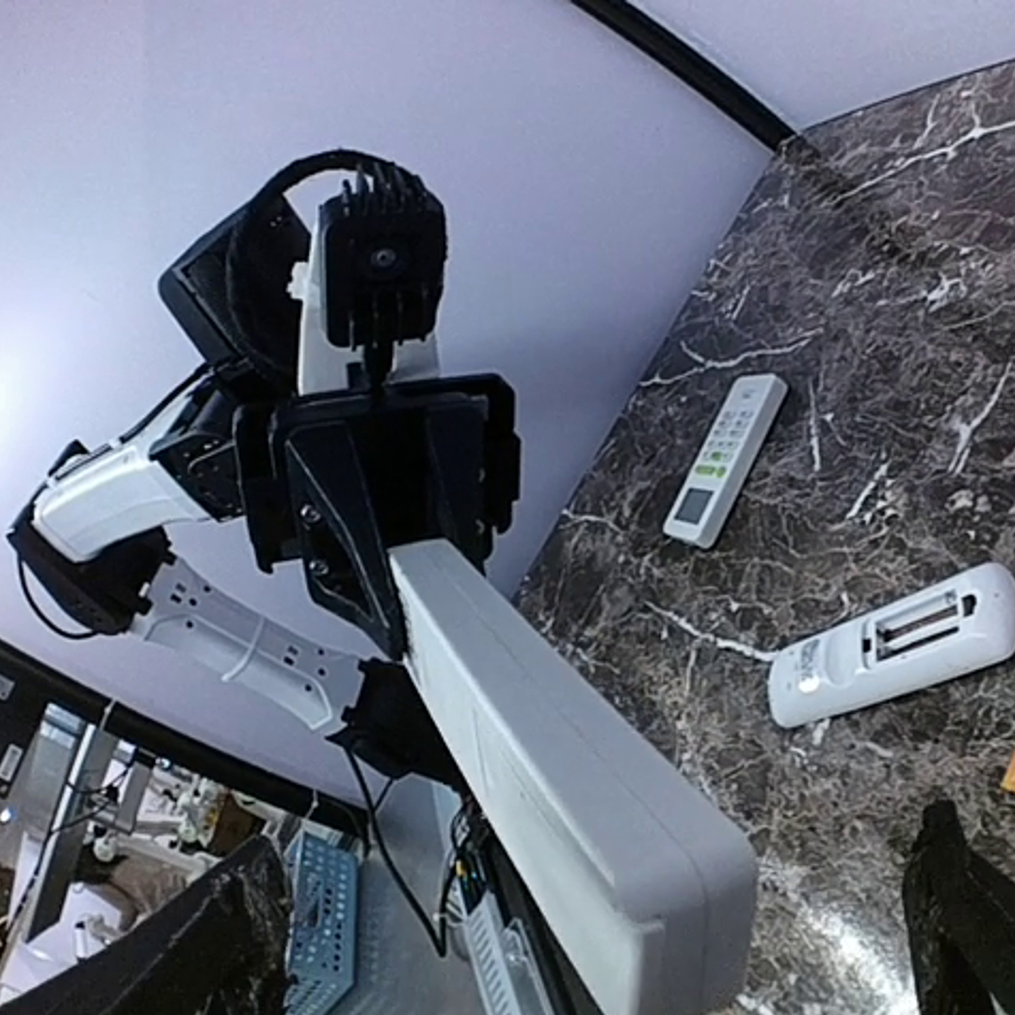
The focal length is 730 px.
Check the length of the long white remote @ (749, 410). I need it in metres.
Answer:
0.14
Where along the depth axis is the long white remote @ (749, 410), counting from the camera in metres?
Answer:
0.52
